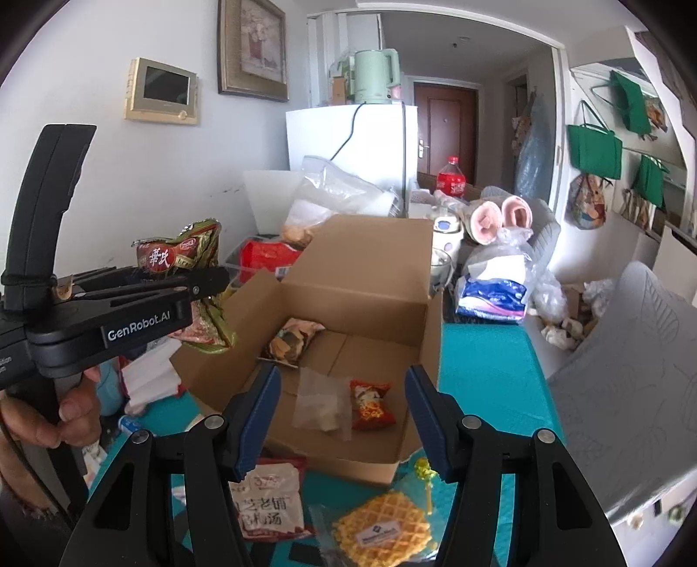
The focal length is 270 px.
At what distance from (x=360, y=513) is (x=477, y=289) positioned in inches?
16.31

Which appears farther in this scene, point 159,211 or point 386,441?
point 159,211

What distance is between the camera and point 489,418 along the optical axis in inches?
11.44

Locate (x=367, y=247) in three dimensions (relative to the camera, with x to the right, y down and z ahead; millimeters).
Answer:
(44, -90, 475)

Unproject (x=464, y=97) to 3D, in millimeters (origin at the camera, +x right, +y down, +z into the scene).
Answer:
(1652, -2716, 2607)

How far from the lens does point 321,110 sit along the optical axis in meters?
0.83

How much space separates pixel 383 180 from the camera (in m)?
0.96

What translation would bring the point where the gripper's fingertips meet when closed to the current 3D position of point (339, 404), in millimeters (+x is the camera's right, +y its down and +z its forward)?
(-5, 86, 163)

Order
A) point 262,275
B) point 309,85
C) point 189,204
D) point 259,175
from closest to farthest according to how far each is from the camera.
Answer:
point 262,275 < point 259,175 < point 189,204 < point 309,85

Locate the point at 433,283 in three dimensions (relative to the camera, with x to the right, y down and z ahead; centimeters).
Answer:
(16.5, -2.6, 46.9)

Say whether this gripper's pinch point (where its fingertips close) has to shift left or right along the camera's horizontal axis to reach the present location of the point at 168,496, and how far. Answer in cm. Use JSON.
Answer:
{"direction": "left", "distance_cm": 5.5}

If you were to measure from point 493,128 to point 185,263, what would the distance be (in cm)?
359.3

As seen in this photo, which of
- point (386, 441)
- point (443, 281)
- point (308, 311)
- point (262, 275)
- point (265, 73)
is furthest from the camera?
point (265, 73)

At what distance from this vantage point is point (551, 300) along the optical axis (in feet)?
4.62

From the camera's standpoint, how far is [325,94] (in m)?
1.29

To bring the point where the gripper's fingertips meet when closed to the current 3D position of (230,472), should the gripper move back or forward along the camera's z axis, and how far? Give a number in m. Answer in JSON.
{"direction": "back", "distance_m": 0.069}

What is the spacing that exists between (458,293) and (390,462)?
33.8cm

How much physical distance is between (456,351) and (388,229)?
0.875 feet

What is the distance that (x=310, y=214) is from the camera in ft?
1.88

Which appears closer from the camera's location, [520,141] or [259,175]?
[259,175]

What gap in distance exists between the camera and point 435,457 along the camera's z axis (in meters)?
0.07

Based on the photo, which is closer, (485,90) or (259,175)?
(259,175)

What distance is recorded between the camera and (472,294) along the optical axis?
461 mm

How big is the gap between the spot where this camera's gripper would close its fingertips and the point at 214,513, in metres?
0.09

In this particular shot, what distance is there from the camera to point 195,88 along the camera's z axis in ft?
1.48

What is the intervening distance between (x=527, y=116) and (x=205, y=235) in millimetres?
2468

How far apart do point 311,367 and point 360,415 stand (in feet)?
0.39
